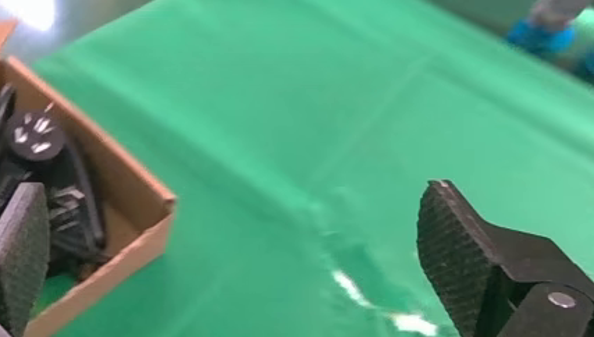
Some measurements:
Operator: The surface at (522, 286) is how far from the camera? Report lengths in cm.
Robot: 12.2 centimeters
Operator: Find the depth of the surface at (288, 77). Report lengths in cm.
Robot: 56.8 centimeters
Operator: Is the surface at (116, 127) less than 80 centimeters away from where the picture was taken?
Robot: yes
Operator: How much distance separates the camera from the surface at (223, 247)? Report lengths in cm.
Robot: 41.8 centimeters
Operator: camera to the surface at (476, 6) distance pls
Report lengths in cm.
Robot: 249.9 centimeters
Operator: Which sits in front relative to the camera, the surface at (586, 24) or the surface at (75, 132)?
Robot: the surface at (75, 132)
